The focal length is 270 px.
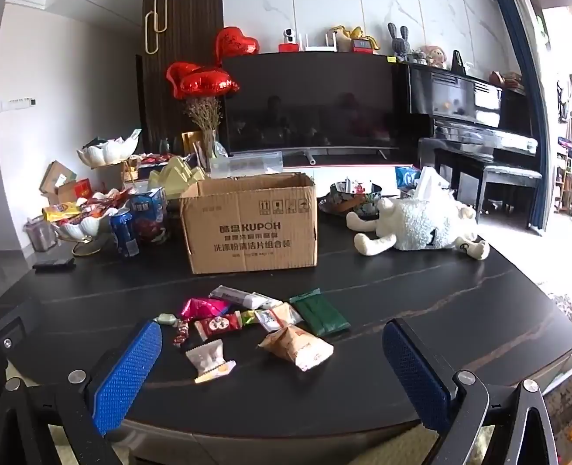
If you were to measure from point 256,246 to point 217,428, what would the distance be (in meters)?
0.306

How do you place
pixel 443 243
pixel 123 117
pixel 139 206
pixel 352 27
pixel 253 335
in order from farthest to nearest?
pixel 123 117
pixel 352 27
pixel 139 206
pixel 443 243
pixel 253 335

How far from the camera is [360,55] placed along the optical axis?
152.7 cm

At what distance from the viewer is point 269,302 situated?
1.279 feet

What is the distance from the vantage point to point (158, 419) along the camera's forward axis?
215 mm

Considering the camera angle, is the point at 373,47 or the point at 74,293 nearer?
the point at 74,293

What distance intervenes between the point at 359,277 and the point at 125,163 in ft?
5.951

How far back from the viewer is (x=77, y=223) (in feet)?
1.630

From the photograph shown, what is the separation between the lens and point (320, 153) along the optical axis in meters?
1.855

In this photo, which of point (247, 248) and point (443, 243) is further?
point (443, 243)

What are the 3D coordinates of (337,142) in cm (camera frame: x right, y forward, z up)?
(36.7, 181.9, 64.2)

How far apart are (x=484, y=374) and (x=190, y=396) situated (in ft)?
1.182

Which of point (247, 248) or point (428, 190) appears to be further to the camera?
point (428, 190)

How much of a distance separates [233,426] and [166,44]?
224.7cm

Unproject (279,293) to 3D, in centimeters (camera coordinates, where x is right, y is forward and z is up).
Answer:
(-1.0, 43.3, -9.9)

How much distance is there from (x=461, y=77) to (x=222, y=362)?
2.236m

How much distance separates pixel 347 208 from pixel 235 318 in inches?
17.12

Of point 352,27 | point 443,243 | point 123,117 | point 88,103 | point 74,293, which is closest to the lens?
point 74,293

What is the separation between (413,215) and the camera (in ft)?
1.666

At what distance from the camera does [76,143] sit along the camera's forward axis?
6.829 ft

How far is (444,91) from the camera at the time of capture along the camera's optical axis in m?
1.507

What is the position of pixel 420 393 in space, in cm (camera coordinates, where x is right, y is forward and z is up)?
(4.7, 7.2, -5.4)

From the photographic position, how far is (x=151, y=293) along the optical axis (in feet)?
1.425
